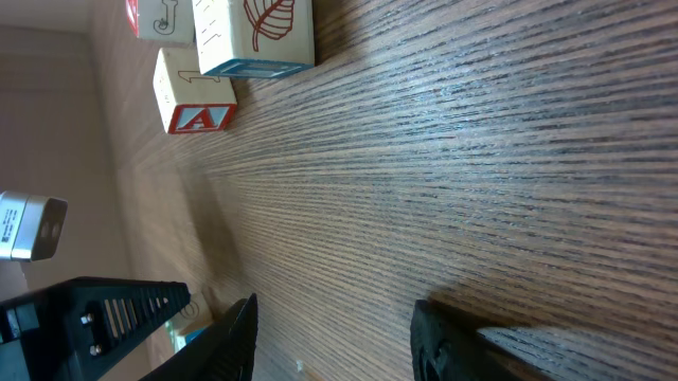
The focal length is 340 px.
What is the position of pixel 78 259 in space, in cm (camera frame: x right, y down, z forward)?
(-49.0, 13.4, 64.9)

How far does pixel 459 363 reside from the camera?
0.061 m

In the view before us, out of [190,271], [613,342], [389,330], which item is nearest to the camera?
[613,342]

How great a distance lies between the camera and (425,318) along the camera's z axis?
0.265ft

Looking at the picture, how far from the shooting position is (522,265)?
71 mm

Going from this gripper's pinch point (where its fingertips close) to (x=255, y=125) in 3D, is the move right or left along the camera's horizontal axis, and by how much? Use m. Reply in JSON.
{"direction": "left", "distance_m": 0.036}

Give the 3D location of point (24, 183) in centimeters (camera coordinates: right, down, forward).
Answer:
(-55.4, -1.1, 60.6)

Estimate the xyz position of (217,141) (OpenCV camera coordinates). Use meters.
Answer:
(-0.068, -0.028, 0.197)

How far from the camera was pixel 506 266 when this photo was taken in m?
0.074

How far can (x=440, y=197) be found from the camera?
3.32 inches

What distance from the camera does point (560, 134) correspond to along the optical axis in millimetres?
62

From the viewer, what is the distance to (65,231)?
63.6 cm

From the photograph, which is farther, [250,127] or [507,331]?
[250,127]

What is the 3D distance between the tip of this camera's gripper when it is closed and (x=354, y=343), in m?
0.036

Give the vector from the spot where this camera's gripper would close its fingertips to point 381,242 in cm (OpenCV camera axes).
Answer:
(1.4, -1.9, 0.9)

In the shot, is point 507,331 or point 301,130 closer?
point 507,331

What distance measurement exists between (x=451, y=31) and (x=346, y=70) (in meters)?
0.035

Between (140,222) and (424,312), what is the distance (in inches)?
19.92

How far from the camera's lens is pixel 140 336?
0.232 m

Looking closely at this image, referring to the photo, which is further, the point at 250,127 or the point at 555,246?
the point at 250,127

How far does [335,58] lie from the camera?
10.6cm

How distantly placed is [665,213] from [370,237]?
0.225 ft

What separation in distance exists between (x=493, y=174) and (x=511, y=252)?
17 millimetres

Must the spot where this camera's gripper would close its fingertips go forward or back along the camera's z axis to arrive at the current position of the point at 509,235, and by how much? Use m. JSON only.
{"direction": "back", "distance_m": 0.022}

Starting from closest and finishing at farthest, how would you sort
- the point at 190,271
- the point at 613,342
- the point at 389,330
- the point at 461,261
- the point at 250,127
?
the point at 613,342
the point at 461,261
the point at 389,330
the point at 250,127
the point at 190,271

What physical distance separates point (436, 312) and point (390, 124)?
4.9 centimetres
